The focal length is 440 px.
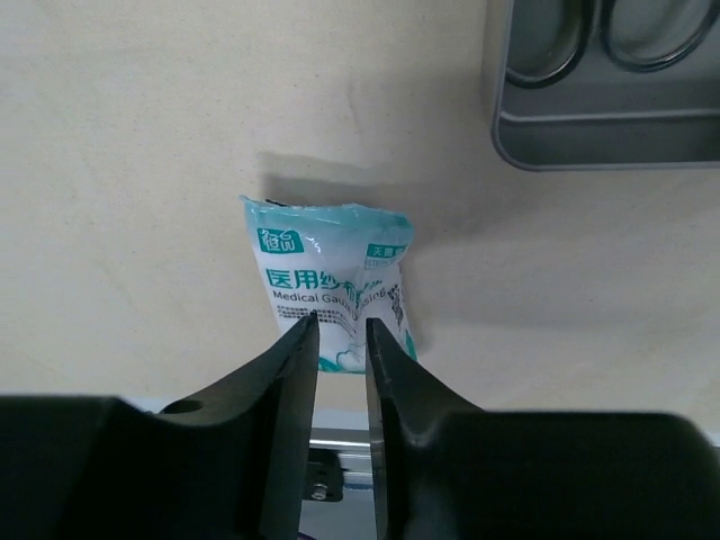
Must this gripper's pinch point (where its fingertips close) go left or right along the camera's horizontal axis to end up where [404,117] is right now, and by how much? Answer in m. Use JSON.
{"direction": "right", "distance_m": 0.020}

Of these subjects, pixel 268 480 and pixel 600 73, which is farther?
pixel 600 73

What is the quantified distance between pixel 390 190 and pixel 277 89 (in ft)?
0.16

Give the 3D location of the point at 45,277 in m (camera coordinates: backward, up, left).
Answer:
(-0.203, -0.002, 0.146)

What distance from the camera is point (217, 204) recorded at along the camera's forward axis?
164 mm

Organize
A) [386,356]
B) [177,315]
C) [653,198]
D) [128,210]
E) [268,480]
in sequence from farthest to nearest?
1. [177,315]
2. [128,210]
3. [653,198]
4. [386,356]
5. [268,480]

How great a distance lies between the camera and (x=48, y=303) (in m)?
0.22

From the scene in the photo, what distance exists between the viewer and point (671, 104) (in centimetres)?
12.2

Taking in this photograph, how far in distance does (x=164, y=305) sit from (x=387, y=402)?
16.3cm

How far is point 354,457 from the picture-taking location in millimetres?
302

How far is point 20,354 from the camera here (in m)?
0.25

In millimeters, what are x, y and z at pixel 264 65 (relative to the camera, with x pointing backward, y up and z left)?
(-128, 60, 27)

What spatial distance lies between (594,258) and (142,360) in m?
0.23

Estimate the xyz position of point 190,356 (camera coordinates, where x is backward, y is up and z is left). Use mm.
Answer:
(-236, -45, 90)

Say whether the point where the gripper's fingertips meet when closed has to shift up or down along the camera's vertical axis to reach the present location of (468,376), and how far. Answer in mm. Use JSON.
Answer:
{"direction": "down", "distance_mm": 35}

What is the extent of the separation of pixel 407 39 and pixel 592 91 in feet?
0.18

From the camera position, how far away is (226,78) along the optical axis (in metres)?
0.13

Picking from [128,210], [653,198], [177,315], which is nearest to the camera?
[653,198]

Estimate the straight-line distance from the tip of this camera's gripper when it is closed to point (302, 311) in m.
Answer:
0.02

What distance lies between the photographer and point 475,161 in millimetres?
142

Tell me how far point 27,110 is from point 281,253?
9.8cm

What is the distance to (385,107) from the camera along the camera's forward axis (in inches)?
5.22

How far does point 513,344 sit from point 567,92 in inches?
4.59

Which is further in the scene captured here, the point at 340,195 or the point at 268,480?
the point at 340,195

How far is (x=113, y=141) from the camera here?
15.0 cm

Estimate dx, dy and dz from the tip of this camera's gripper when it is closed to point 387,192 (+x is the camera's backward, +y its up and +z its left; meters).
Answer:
(-0.004, 0.045, -0.016)

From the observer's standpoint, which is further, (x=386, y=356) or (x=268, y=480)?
(x=386, y=356)
